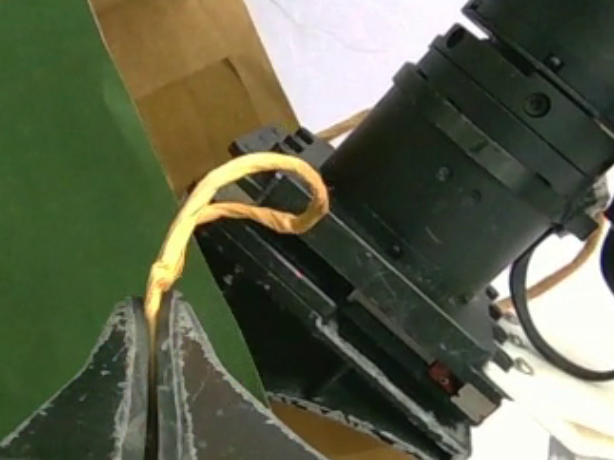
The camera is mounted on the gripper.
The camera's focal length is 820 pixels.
<question>Compute the depth of the spot at pixel (291, 373) in camera coordinates. Answer in a sentence.</question>
<answer>It's about 23.0 centimetres away.</answer>
<question>Order the spot at pixel (331, 59) and the spot at pixel (481, 299) by distance to the camera: which is closest? Tell me briefly.</question>
<answer>Looks like the spot at pixel (481, 299).</answer>
<question>Which one's nearer, the spot at pixel (405, 80) or the spot at pixel (42, 172)? Answer in a sentence.</question>
<answer>The closer one is the spot at pixel (42, 172).</answer>
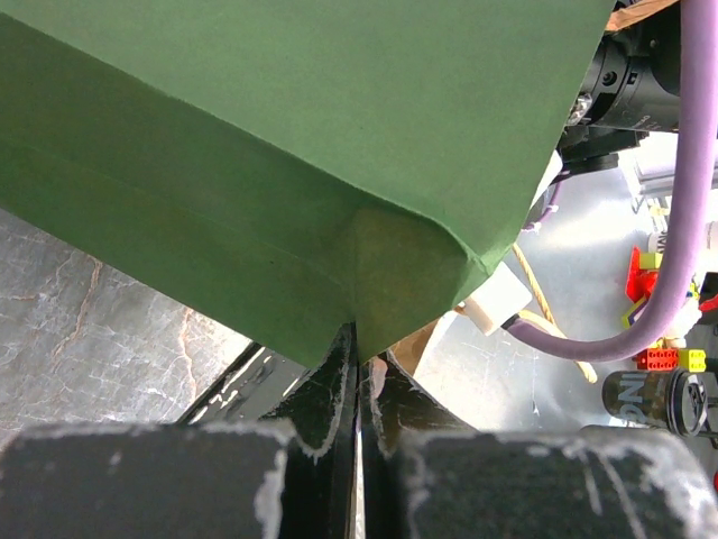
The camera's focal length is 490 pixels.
<question>Compute the depth of the spot at pixel (146, 401) in camera coordinates. Answer in a sentence.</question>
<answer>It's about 30.1 centimetres away.</answer>
<question>Order the spot at pixel (666, 279) and the spot at pixel (662, 353) by distance to the camera: which is closest? Tell me briefly.</question>
<answer>Looks like the spot at pixel (666, 279).</answer>
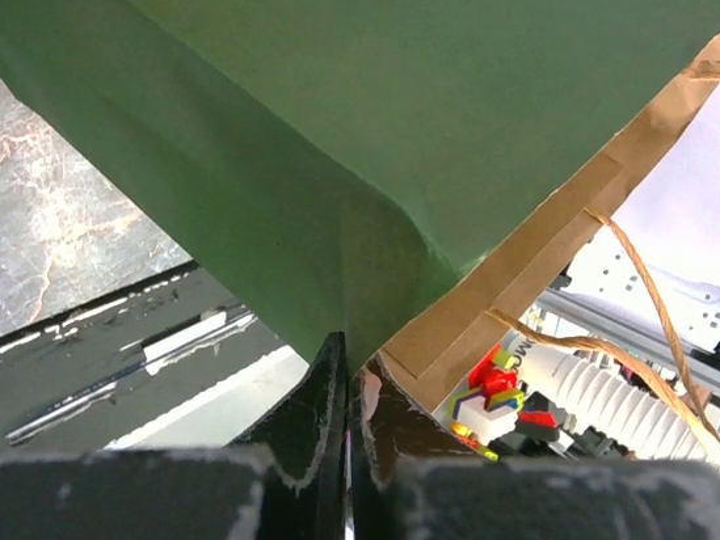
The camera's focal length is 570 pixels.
<question>Compute the depth of the spot at pixel (391, 214) in camera coordinates. Answer in a sentence.</question>
<answer>It's about 8.6 centimetres away.</answer>
<question>Order the spot at pixel (606, 260) and the spot at pixel (79, 446) by distance to the camera: which is closest? Tell me briefly.</question>
<answer>Looks like the spot at pixel (79, 446).</answer>
